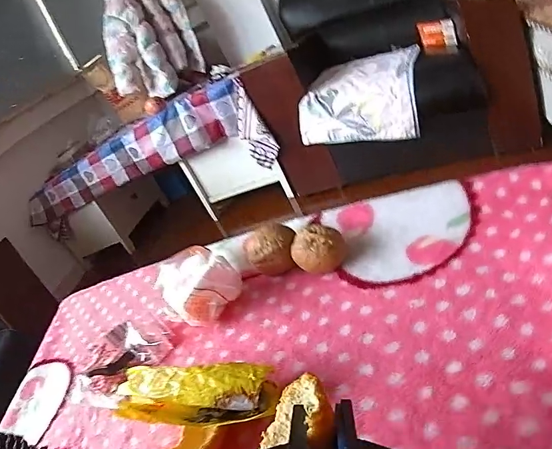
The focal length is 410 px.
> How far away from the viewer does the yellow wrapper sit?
It's about 0.20 meters away.
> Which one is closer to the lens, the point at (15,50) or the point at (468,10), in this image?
The closer one is the point at (468,10).
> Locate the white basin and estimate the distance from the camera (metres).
No white basin in view, so I can't say.
